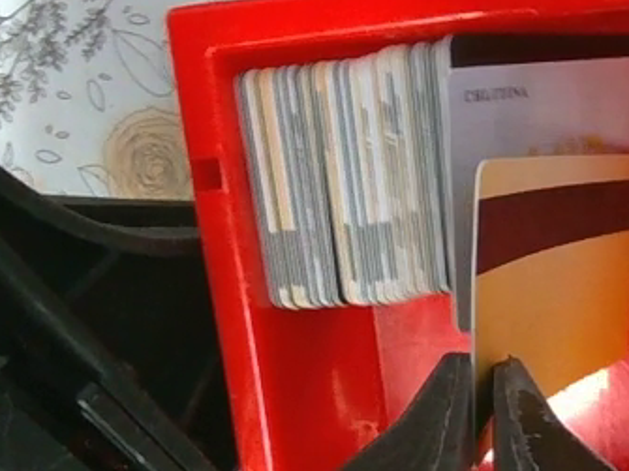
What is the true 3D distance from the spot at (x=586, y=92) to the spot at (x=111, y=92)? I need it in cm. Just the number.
16.0
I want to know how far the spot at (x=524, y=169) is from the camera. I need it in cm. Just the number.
15.0
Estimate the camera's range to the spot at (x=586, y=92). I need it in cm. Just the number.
17.8
